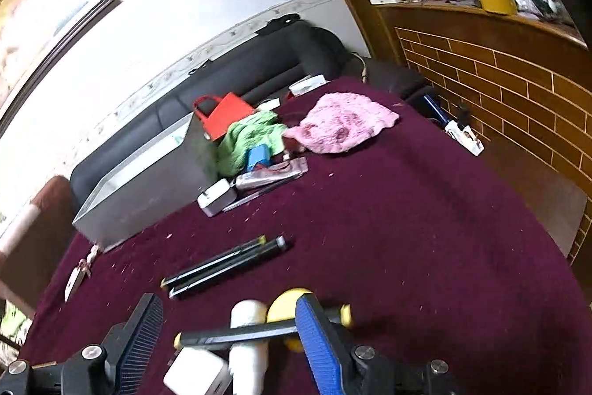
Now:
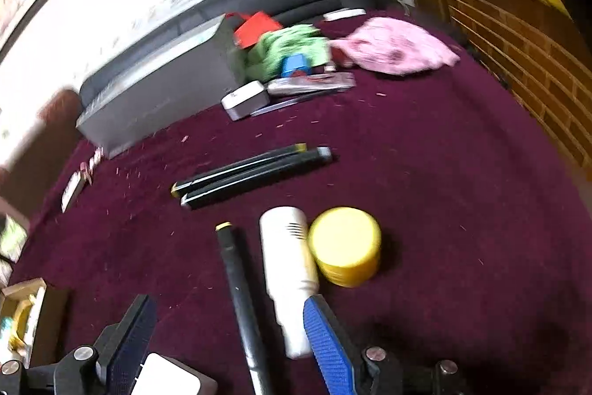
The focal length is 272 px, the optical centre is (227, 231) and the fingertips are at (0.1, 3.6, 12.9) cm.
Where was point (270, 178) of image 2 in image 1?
[240, 269]
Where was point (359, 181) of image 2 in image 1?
[315, 260]
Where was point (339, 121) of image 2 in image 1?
[296, 207]
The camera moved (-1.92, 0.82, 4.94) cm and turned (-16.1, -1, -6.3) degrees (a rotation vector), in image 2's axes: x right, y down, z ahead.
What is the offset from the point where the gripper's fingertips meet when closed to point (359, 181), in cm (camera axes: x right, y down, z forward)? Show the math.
In image 1: (315, 260)
Lens distortion: too large to triangulate
Depth by eye: about 19.5 cm
Right of the camera: about 10.5 cm
Down from the camera: about -3.9 cm
Offset = (right, down, depth) - fingertips = (10.5, -3.9, 19.5) - (0.1, 3.6, 12.9) = (10.4, -7.5, 6.6) cm
Would the fingertips close on that exact spot? no
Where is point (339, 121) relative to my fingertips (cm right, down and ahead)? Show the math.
In image 1: (296, 207)
Lens distortion: too large to triangulate
Depth by eye: about 23.9 cm
Right of the camera: about 11.2 cm
Down from the camera: about -10.9 cm
Offset = (right, down, depth) - fingertips = (11.2, -10.9, 23.9) - (0.1, 3.6, 12.9) = (11.1, -14.5, 11.0) cm
Would the fingertips close on that exact spot? no
